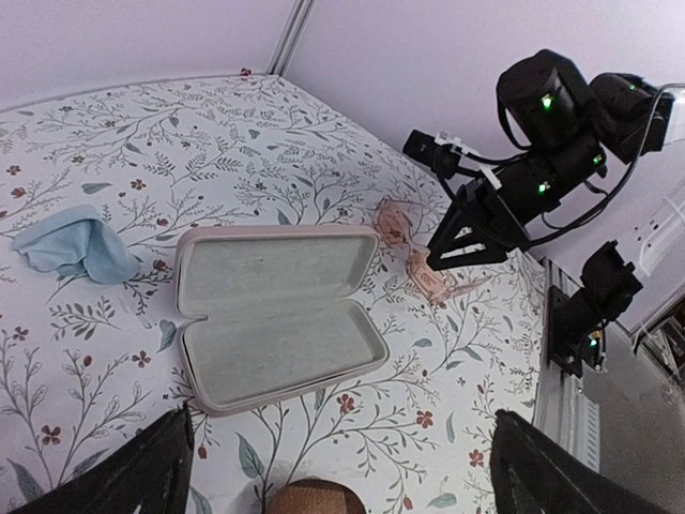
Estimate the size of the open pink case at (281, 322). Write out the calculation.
Real span ~ 11.8 cm
Edge pixels: (273, 226), (288, 396)
Span in pixels = sqrt((288 - 273)**2 + (396 - 226)**2) = 171 px
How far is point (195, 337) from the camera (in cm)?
24.8
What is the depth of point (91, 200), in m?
0.287
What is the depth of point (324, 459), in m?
0.223
